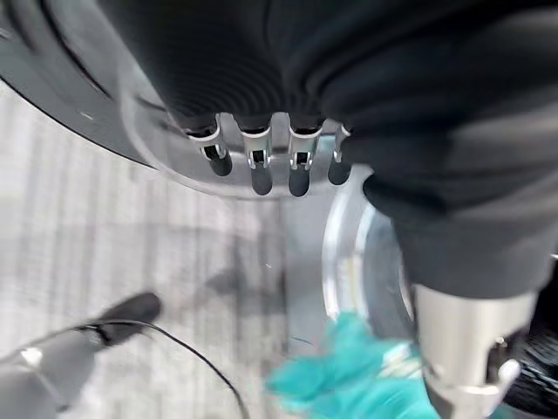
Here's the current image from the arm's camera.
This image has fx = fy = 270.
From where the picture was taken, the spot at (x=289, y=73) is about 7.1cm away.
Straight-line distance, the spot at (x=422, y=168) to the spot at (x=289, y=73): 4.2cm.
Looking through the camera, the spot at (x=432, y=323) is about 9.5cm away.
